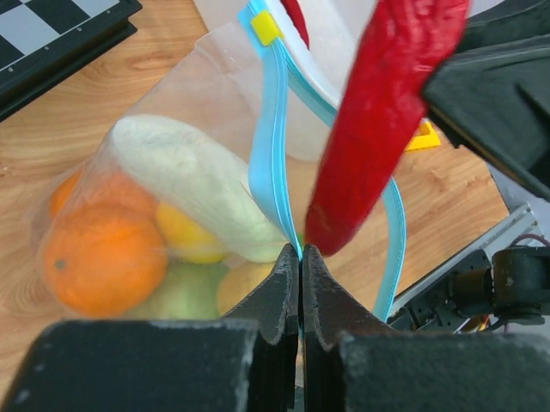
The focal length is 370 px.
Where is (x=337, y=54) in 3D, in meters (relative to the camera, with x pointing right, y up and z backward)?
(0.092, 0.222, -0.538)

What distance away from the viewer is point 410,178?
0.551m

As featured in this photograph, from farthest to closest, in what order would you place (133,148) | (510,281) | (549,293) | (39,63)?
1. (510,281)
2. (549,293)
3. (39,63)
4. (133,148)

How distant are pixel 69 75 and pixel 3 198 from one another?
0.430ft

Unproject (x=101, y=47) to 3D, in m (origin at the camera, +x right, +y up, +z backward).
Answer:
(-0.173, 0.159, -0.386)

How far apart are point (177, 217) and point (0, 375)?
0.187 m

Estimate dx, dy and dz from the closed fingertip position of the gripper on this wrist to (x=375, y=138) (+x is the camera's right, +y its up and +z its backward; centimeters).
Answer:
(2.4, 4.3, 2.0)

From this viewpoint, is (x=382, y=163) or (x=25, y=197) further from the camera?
(x=25, y=197)

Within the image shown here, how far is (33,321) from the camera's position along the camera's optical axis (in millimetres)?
302

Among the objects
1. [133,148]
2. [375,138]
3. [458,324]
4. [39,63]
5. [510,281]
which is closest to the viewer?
[375,138]

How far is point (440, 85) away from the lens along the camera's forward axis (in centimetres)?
11.2

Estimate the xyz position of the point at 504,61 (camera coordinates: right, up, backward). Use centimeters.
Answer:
(7.3, 4.6, -11.2)

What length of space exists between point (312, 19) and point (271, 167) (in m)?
0.478

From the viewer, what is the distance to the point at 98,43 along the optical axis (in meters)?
0.379

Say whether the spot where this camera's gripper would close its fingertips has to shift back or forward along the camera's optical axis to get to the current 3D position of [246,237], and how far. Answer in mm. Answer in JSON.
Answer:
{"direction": "forward", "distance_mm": 83}

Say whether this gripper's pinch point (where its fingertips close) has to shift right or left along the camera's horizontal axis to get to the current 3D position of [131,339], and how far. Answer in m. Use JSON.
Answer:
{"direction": "left", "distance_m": 0.024}

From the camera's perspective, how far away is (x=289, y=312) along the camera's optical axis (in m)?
0.083

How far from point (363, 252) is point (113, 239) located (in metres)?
0.311

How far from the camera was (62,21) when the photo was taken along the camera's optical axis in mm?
343

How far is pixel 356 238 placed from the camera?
0.471 m

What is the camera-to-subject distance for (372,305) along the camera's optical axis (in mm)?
452

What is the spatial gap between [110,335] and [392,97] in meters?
0.111

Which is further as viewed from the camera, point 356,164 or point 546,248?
point 546,248

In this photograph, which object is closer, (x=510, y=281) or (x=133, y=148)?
(x=133, y=148)

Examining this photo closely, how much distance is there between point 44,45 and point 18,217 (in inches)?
5.77

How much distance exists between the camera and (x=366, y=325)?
7.4 centimetres

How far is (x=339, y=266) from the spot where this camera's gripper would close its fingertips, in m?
0.310
